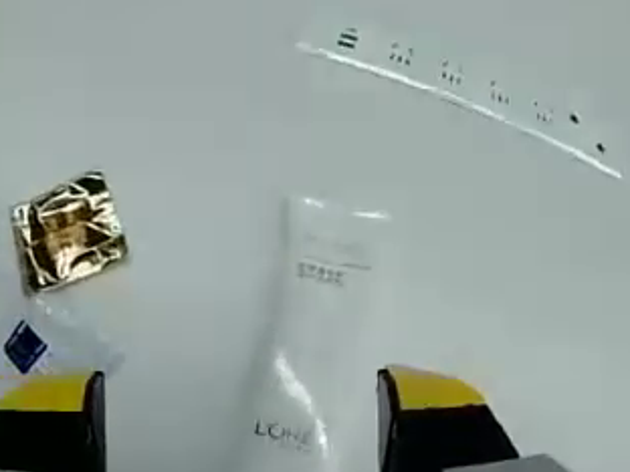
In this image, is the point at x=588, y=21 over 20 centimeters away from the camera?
yes
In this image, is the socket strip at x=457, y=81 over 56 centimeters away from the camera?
no
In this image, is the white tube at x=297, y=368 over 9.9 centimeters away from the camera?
yes
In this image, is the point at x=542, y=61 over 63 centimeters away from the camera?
no
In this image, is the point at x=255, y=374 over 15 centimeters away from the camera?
yes
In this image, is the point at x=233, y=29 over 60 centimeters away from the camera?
no
